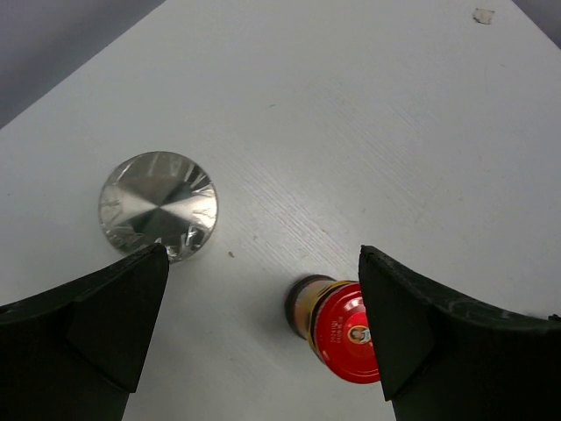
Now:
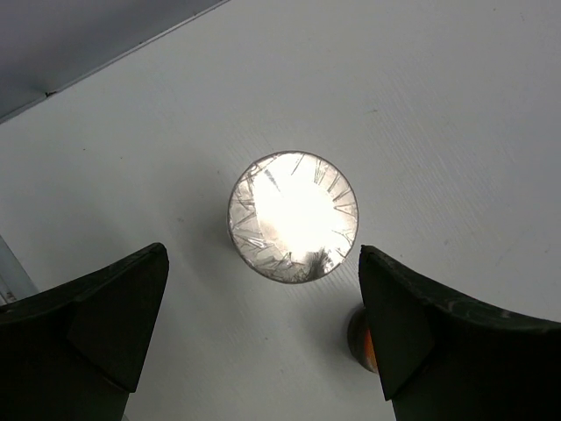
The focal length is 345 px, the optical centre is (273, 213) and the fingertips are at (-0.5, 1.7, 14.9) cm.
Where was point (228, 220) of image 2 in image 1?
[101, 222]
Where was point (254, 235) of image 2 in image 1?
[126, 229]
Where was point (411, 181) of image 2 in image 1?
[319, 161]
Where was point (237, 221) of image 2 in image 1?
[107, 221]
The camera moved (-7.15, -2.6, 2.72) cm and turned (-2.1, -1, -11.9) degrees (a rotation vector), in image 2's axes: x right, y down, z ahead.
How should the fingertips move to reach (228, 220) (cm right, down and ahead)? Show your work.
Same point in image 1: (101, 222)
Lens distortion: small
Corrected for the turn = (101, 222) rotated by (2.1, 1, 11.9) degrees = (111, 175)
Disparity in x = 111 - 228 = -117 px
Pixels from centre = 111 - 273 = -162 px
Depth = (focal length × move right - pixels from centre × move ahead) / disparity = (345 × (-7.15) - (-162) × 2.72) / (-117) = (-2466.75 - (-440.64)) / (-117) = -2026.11 / (-117) = 17.3 cm
Right of the camera = (x - centre x) × depth / focal length = (228 - 273) × 17.3 / 345 = -2.3 cm
Down from the camera = (y - centre y) × depth / focal length = (220 - 213) × 17.3 / 345 = 0.4 cm
From the fingertips = (right, down, depth) - fingertips = (-2.3, 0.4, 17.3) - (-0.5, 1.7, 14.9) = (-1.8, -1.3, 2.4) cm
Between the fingers? no
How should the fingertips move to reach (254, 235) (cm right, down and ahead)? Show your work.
Same point in image 1: (126, 229)
Lens distortion: small
Corrected for the turn = (126, 229) rotated by (2.1, 1, 11.9) degrees = (134, 187)
Disparity in x = 134 - 254 = -120 px
Pixels from centre = 134 - 273 = -139 px
Depth = (focal length × move right - pixels from centre × move ahead) / disparity = (345 × (-7.15) - (-139) × 2.72) / (-120) = (-2466.75 - (-378.08)) / (-120) = -2088.67 / (-120) = 17.4 cm
Right of the camera = (x - centre x) × depth / focal length = (254 - 273) × 17.4 / 345 = -1.0 cm
Down from the camera = (y - centre y) × depth / focal length = (235 - 213) × 17.4 / 345 = 1.1 cm
From the fingertips = (right, down, depth) - fingertips = (-1.0, 1.1, 17.4) - (-0.5, 1.7, 14.9) = (-0.5, -0.6, 2.5) cm
Between the fingers? no
